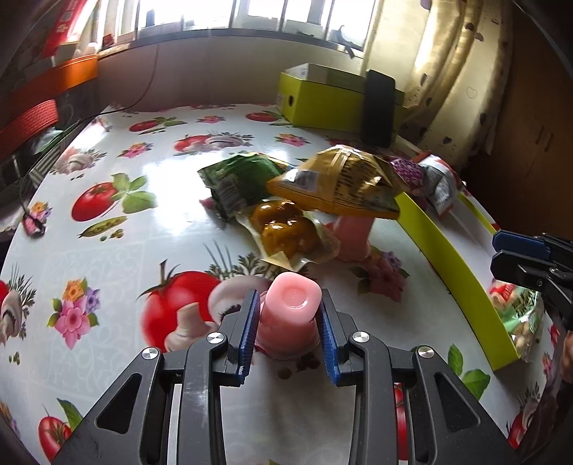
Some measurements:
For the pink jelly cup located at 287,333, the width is 2.5 centimeters.
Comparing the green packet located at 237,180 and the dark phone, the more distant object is the dark phone.
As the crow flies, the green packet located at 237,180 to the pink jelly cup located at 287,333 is 13.4 centimeters.
